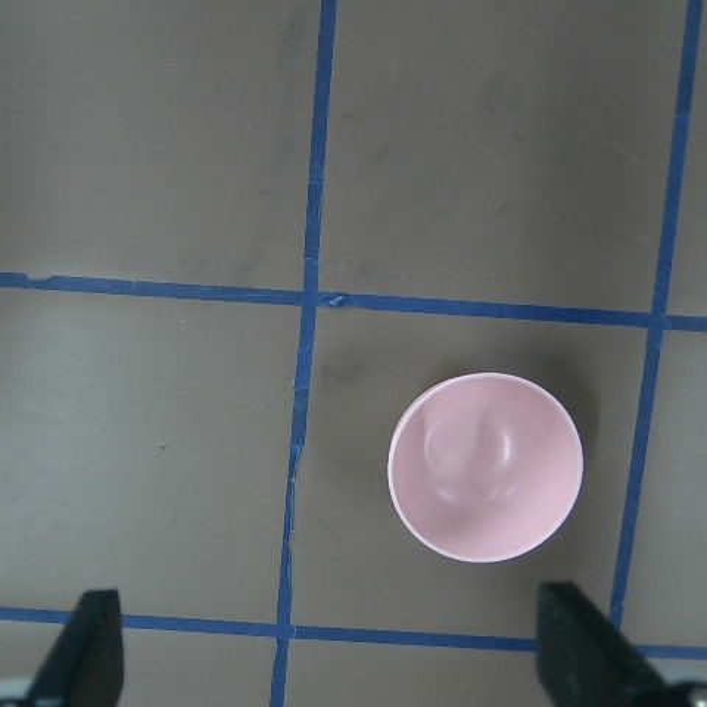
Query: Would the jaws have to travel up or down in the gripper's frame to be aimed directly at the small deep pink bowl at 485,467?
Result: down
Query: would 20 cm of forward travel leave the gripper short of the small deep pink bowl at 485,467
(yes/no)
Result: yes
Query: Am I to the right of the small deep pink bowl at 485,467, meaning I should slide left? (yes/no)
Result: no
